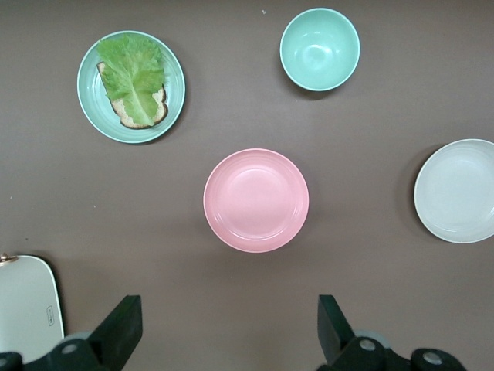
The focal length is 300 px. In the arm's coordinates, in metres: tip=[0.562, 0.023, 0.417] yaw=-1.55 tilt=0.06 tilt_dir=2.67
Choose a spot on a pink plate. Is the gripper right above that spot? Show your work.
Pink plate: at (256, 193)
Where the gripper would land: (250, 189)
Gap right in the image ≈ 0.011 m
Gap up in the image ≈ -0.008 m
Image right, in the arm's axes = (cos(yaw), sin(yaw)) = (cos(-1.55), sin(-1.55)) = (0.021, -1.000)
Image up, in the arm's axes = (-sin(yaw), cos(yaw)) = (1.000, 0.021)
Move = gap right × image right + gap up × image up = 0.011 × (0.021, -1.000) + (-0.008) × (1.000, 0.021) = (-0.008, -0.011) m
New position = tip + move = (0.562, 0.023) + (-0.008, -0.011) = (0.554, 0.012) m
Distance to move = √((-0.008)² + (-0.011)²) = 0.014 m
Lined up (within 0.02 m)? 0.014 < 0.02, so yes
